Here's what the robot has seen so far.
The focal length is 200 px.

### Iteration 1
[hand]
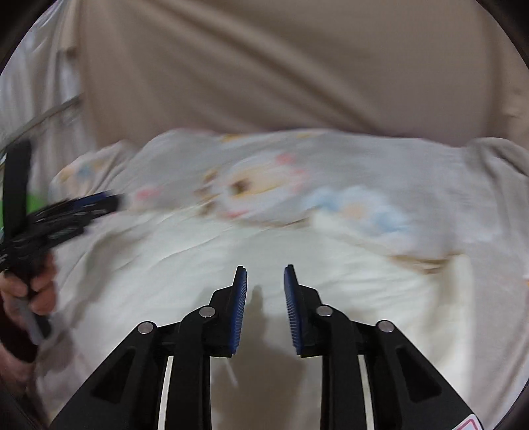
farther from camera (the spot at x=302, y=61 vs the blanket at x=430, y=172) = the spot at x=302, y=61
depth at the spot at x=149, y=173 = 495 mm

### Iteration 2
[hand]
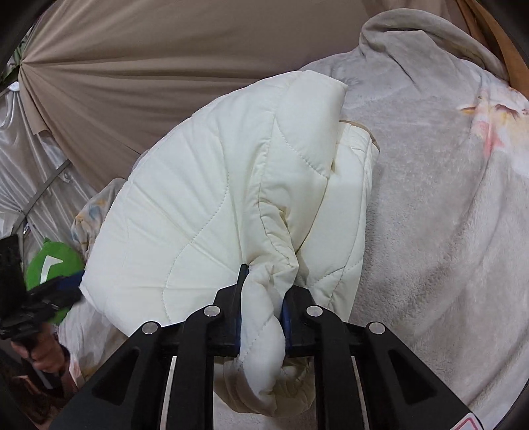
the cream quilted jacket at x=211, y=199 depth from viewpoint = 136 mm
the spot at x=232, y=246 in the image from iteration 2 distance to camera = 126 mm
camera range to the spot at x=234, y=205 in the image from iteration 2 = 129 mm
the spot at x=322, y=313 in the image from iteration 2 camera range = 78 mm
